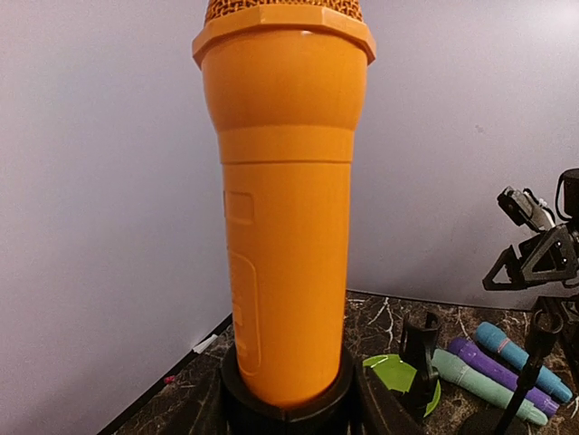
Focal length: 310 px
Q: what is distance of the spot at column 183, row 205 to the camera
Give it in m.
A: Around 0.527 m.
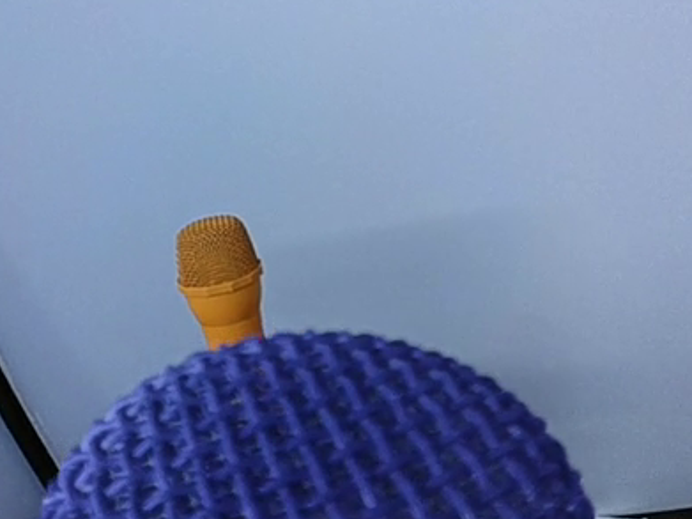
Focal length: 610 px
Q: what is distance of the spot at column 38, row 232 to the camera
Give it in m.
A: Around 0.688 m.
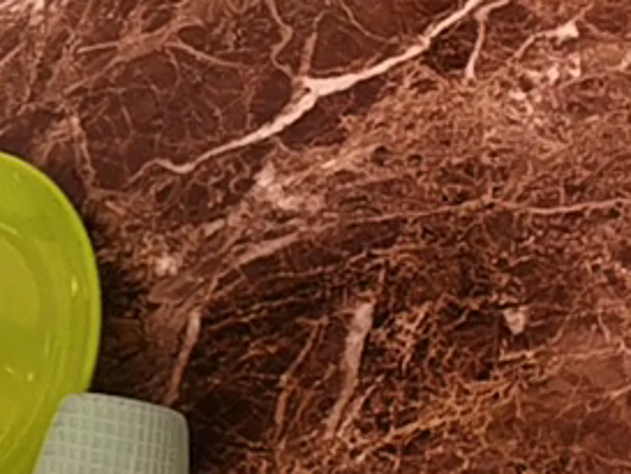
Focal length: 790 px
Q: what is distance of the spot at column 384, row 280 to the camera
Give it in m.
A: Around 0.239 m.
